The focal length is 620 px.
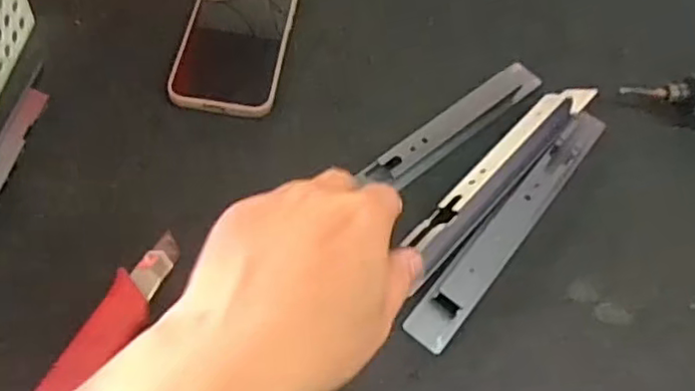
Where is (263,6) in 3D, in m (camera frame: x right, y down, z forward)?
(-0.068, -0.151, 0.484)

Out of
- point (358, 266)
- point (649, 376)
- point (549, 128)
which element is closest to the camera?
point (358, 266)

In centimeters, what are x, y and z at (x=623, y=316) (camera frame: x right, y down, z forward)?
(16.4, 7.2, 40.5)

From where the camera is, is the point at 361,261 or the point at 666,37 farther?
the point at 666,37

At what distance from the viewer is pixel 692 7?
0.546 metres

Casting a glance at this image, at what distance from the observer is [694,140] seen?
0.468 meters

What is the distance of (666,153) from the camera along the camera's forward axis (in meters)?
0.463

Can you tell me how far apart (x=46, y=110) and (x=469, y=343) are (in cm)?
31.8

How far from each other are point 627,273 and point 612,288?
0.051 feet

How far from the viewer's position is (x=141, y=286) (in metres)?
0.370

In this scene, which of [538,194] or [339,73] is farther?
[339,73]

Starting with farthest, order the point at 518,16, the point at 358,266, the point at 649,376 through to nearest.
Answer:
1. the point at 518,16
2. the point at 649,376
3. the point at 358,266

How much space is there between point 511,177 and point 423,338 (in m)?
0.122

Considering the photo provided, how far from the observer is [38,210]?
0.387 metres

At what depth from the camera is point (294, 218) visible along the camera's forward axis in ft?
0.871

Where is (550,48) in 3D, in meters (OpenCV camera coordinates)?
(0.165, -0.122, 0.530)

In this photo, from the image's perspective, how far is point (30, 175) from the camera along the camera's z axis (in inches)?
15.45

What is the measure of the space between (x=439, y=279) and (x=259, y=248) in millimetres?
165

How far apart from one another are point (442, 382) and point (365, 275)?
13.4 centimetres

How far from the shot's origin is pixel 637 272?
420mm

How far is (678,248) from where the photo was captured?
0.430 meters

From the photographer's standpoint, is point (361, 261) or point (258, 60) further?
point (258, 60)

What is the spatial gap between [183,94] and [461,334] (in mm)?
248
